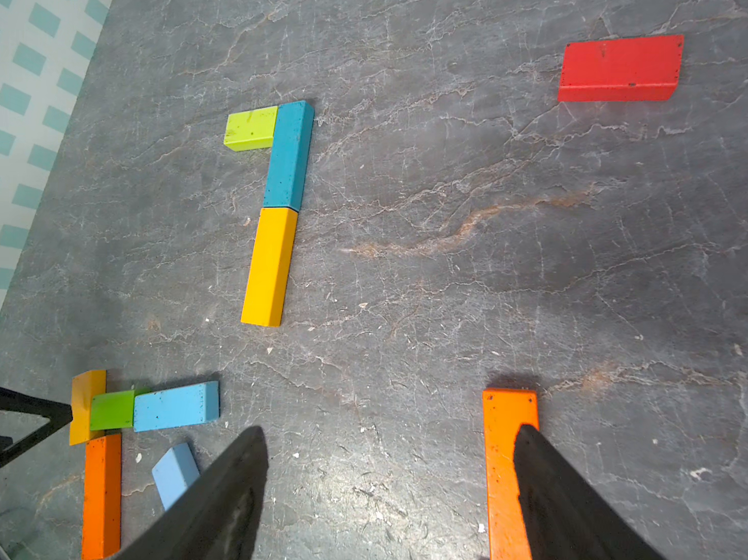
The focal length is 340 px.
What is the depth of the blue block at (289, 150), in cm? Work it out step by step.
Real size: about 8.9 cm
Edge pixels: (281, 207), (297, 102)
Apparent size = sqrt((297 - 281)^2 + (207 - 102)^2) = 106 px
Depth = focal length * real size / apparent size = 340 * 8.9 / 106 = 28.5 cm
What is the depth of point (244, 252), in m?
0.308
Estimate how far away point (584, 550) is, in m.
0.063
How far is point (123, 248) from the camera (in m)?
0.378
